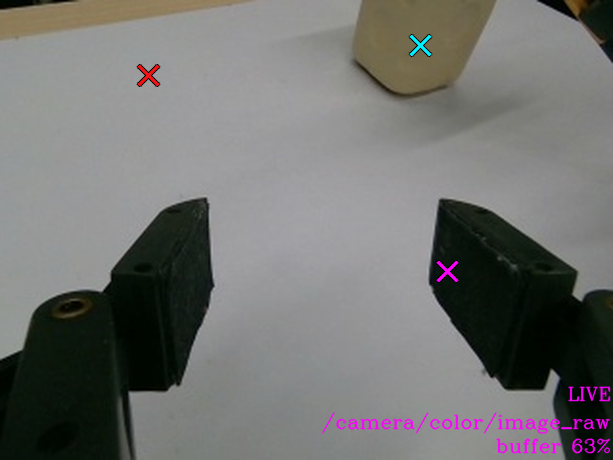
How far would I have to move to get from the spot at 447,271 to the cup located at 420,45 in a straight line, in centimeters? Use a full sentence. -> From the spot at 447,271 to the cup located at 420,45 it is 26.9 centimeters.
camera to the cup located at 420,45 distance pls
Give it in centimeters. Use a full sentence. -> The distance between the lens and the cup located at 420,45 is 31.8 centimeters.
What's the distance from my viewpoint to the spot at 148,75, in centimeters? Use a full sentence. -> In this image, the depth of the spot at 148,75 is roughly 33.0 centimeters.
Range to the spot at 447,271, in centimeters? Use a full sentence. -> The distance between the camera and the spot at 447,271 comes out to 10.1 centimeters.
